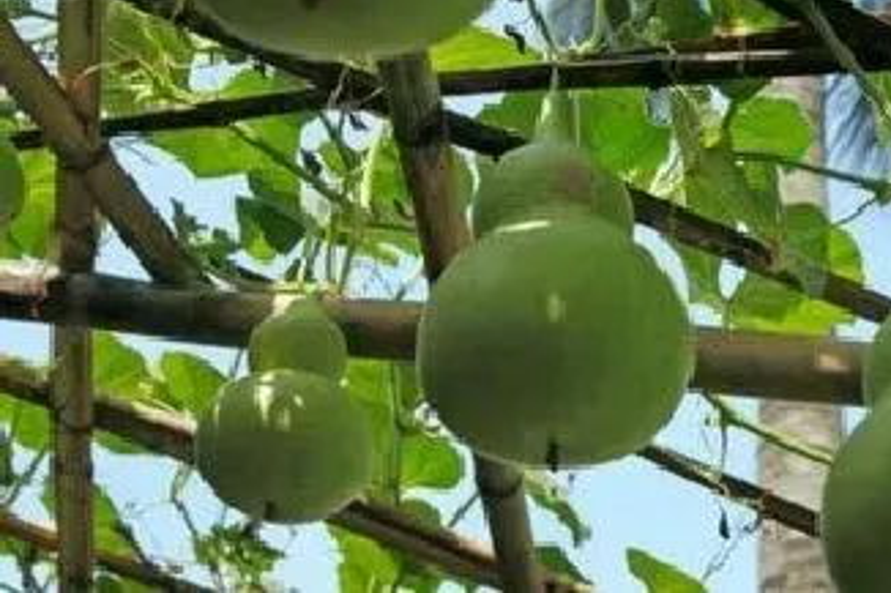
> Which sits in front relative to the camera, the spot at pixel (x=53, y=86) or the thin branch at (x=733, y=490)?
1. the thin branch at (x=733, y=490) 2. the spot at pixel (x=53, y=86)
2
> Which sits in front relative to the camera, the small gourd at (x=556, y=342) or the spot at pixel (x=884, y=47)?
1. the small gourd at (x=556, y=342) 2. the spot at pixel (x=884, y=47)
1
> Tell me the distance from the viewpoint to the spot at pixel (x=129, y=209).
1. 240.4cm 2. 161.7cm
1
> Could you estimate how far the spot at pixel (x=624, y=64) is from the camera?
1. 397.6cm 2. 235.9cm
2
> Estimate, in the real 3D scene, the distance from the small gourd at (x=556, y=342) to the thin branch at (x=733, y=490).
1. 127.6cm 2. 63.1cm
1
